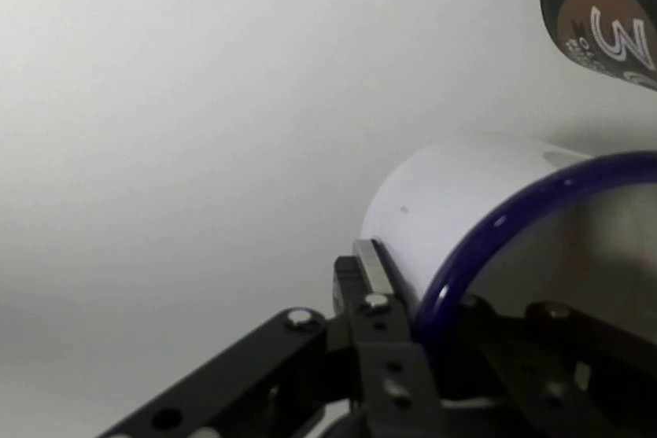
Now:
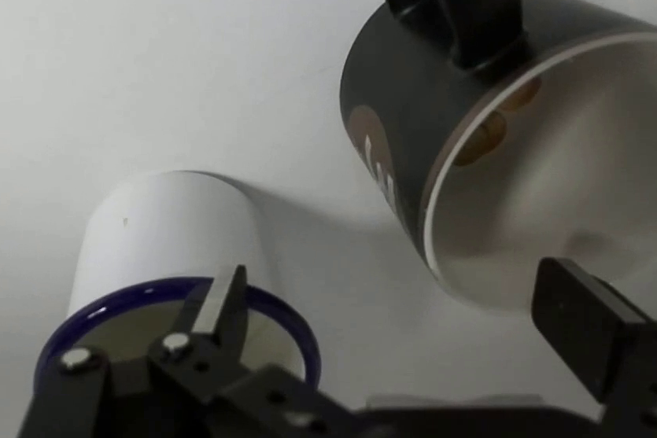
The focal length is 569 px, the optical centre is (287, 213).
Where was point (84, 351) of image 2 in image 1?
on the gripper
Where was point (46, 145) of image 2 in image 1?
[297, 95]
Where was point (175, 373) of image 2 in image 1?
on the gripper
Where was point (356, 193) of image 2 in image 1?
[575, 93]
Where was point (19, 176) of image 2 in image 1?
[276, 128]
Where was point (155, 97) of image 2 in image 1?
[384, 32]
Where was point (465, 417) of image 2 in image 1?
on the gripper
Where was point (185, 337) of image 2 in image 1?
on the gripper
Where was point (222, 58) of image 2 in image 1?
out of view
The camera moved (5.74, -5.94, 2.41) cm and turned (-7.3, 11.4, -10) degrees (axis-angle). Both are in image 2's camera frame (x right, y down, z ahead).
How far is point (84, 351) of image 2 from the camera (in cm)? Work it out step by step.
In image 1: it moves with the camera, so can't triangulate
Depth by eye: about 10.7 cm
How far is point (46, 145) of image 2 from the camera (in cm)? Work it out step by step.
In image 1: (297, 95)
Lens distortion: small
Corrected for the turn = (297, 95) rotated by (7.3, -11.4, 10) degrees = (210, 9)
Parallax in x = 210 - 46 = 164 px
Pixels from centre = 210 - 287 = -77 px
Depth = (focal length * move right - pixels from centre * move ahead) / parallax = (569 * 5.74 - (-77) * 2.41) / 164 = (3266.06 - (-185.57)) / 164 = 3451.63 / 164 = 21.0 cm
